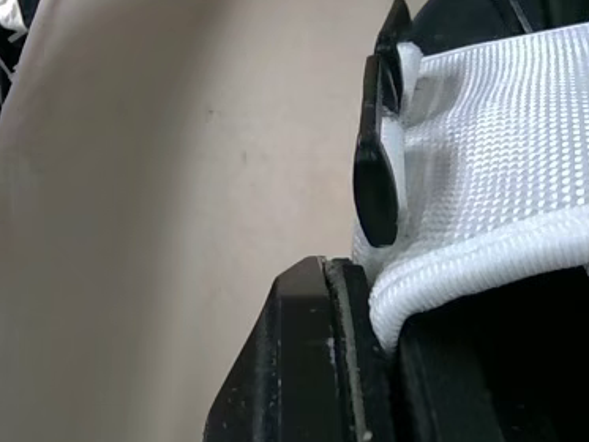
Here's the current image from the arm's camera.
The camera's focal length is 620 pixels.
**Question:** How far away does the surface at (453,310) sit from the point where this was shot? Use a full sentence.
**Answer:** The estimated depth of the surface at (453,310) from the camera is 7 cm.

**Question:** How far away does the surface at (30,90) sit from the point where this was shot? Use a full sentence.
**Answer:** The estimated depth of the surface at (30,90) from the camera is 23 cm.

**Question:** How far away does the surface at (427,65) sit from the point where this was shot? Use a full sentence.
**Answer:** The estimated depth of the surface at (427,65) from the camera is 11 cm.

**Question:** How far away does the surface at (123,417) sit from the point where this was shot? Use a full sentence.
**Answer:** The estimated depth of the surface at (123,417) from the camera is 15 cm.

